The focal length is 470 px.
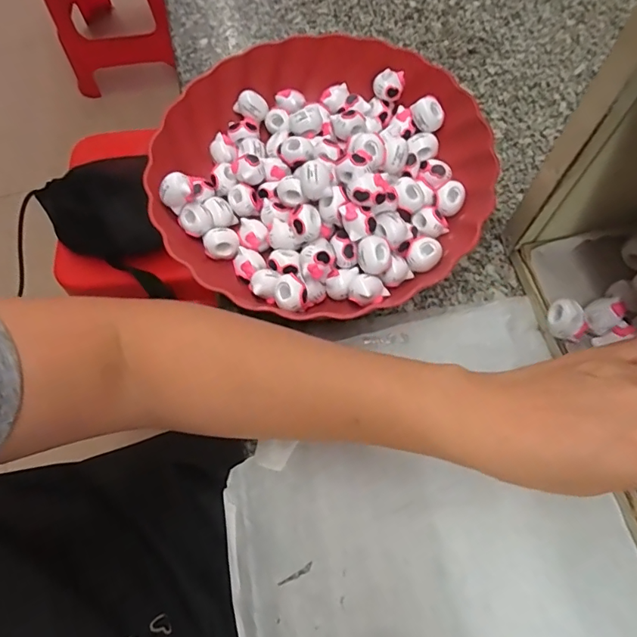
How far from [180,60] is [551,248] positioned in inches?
14.92

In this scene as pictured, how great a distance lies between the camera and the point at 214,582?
31.8 centimetres

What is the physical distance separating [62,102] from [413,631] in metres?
2.014

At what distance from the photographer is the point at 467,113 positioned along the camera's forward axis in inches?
13.88

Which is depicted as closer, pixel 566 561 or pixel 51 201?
pixel 566 561

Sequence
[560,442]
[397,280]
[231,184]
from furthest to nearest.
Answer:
[231,184] → [397,280] → [560,442]

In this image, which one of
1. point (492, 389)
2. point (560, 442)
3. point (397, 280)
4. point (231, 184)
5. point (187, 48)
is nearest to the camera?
point (560, 442)

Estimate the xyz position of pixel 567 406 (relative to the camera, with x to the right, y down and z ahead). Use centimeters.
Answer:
(11.0, 3.9, 20.6)

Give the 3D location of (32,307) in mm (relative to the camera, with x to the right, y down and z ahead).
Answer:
(-143, -6, 235)

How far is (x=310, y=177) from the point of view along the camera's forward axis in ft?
1.024

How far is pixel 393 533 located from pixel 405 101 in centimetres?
32.1

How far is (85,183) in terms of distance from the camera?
0.660 meters

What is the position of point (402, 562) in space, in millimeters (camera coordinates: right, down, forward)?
(48, 141, 271)

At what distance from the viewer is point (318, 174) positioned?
12.34 inches

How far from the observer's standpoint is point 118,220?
2.105 feet

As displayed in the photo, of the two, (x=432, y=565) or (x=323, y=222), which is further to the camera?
(x=323, y=222)

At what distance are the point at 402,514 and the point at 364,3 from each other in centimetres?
47.8

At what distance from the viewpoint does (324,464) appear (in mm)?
292

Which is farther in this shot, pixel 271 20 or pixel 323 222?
pixel 271 20

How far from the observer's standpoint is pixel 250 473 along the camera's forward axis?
29.7 centimetres

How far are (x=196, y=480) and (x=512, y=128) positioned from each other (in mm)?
398

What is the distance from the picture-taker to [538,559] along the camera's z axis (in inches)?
10.58

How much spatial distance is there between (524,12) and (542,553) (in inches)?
18.78
